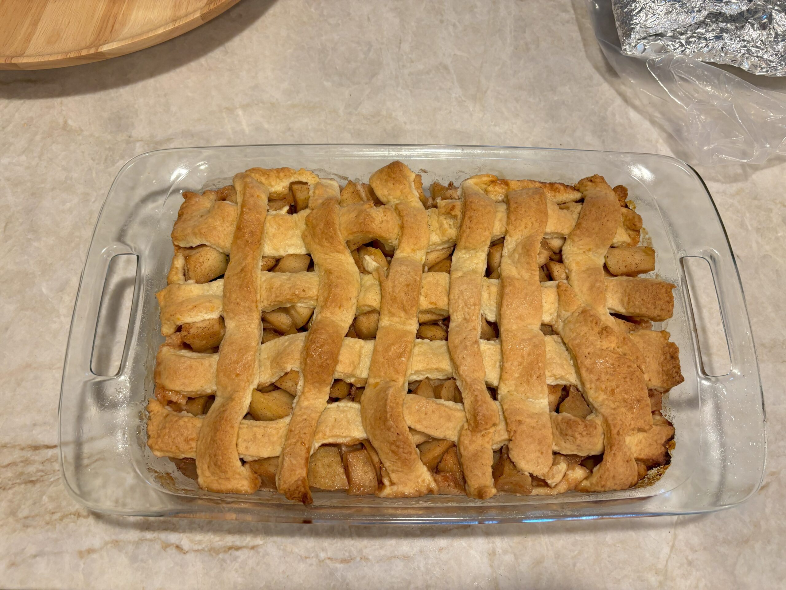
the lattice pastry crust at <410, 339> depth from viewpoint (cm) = 34
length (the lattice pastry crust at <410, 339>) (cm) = 27
